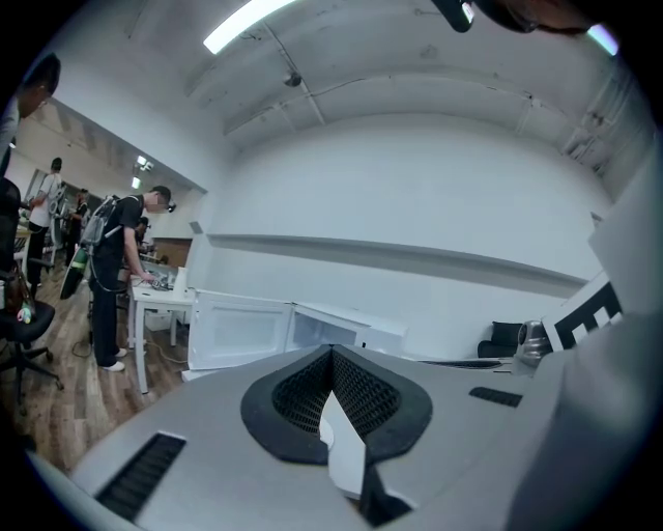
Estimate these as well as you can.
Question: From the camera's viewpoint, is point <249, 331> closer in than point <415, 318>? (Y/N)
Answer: Y

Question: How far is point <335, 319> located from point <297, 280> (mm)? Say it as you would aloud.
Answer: Nine hundred fifty-six millimetres

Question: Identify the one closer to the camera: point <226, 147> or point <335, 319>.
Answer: Point <335, 319>

